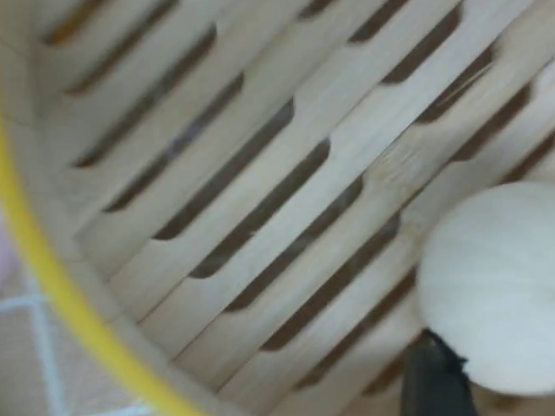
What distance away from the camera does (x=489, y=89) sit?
20.0cm

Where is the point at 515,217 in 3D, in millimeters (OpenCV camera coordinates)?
(55, 2, 176)

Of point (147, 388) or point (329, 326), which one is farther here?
point (329, 326)

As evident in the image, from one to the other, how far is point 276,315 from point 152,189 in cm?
4.7

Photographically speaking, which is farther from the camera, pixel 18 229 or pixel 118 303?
pixel 118 303

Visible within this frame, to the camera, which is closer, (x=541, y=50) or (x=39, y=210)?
(x=39, y=210)

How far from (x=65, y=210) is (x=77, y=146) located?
0.017 meters

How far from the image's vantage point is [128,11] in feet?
0.632

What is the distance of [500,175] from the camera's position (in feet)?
0.659

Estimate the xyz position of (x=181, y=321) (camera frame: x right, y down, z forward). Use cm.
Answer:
(-2.5, 3.0, 19.9)

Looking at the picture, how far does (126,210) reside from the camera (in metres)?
0.195

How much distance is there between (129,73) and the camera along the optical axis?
0.194 m

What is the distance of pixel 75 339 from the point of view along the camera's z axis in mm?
226

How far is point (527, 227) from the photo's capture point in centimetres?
17.4

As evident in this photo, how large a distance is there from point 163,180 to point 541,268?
9.4 cm

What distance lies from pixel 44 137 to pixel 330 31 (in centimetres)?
7.8

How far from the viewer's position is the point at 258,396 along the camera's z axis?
0.206 metres

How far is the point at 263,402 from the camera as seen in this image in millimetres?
206

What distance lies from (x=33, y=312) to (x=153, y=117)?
0.073 m

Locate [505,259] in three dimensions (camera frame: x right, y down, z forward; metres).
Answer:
(0.052, 0.012, 0.174)

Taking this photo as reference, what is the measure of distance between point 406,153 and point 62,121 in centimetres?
8.8
